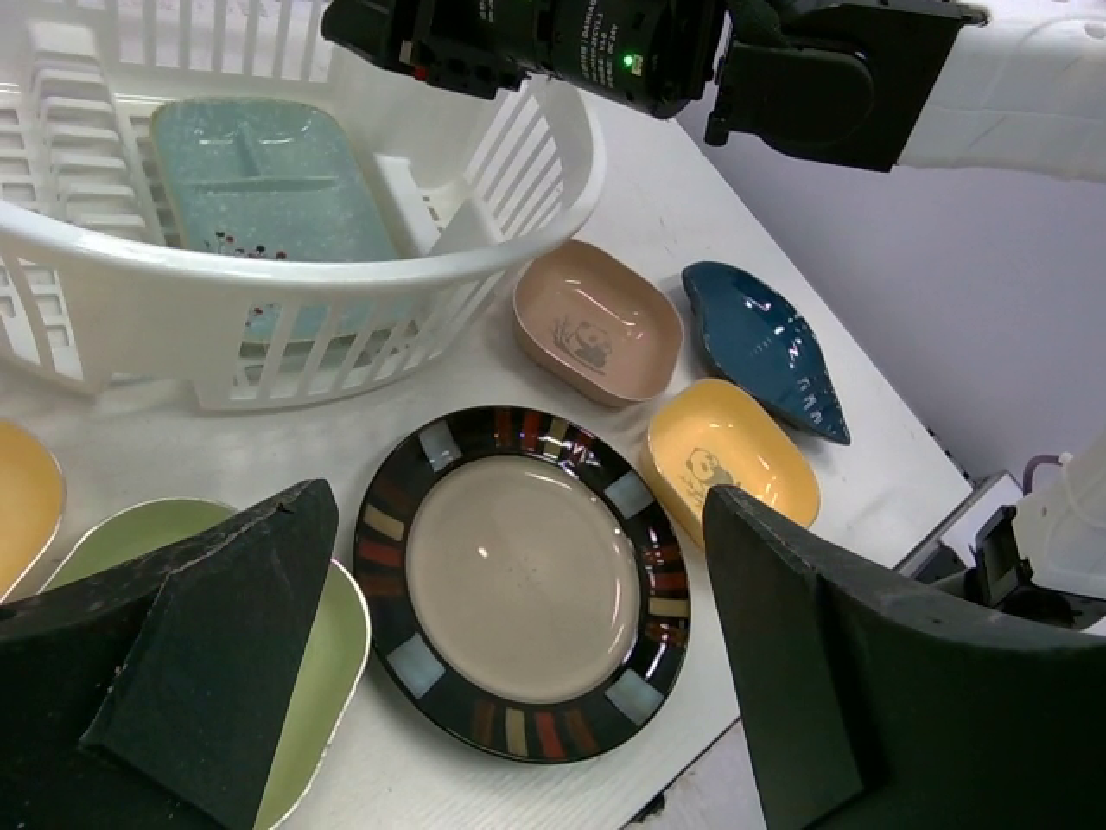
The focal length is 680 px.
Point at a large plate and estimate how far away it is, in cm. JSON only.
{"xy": [565, 725], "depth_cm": 37.7}
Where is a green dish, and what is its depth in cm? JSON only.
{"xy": [336, 652], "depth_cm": 35.0}
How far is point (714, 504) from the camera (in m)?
0.142
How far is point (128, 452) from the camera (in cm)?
36.6
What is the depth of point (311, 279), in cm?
27.9
